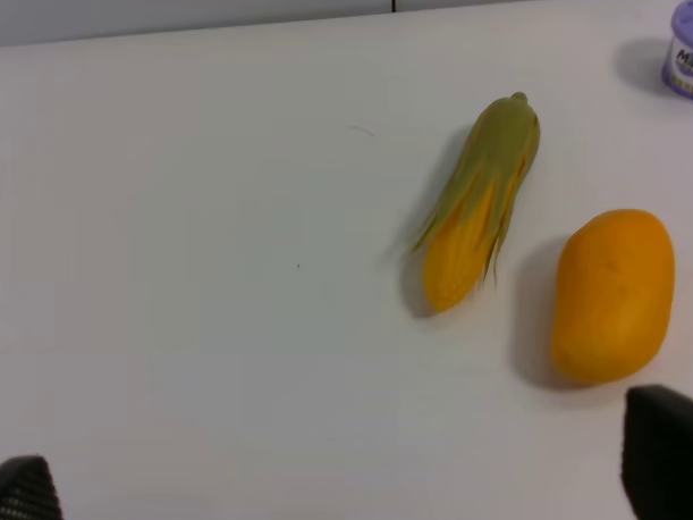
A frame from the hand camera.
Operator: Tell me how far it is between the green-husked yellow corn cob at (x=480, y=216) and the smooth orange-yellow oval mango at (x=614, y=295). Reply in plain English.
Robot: About 9.1 cm, straight-line.
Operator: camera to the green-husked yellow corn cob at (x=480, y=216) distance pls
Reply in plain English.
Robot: The camera is 42.1 cm from the green-husked yellow corn cob at (x=480, y=216).
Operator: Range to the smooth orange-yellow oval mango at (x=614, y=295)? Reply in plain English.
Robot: It's 37.2 cm away.
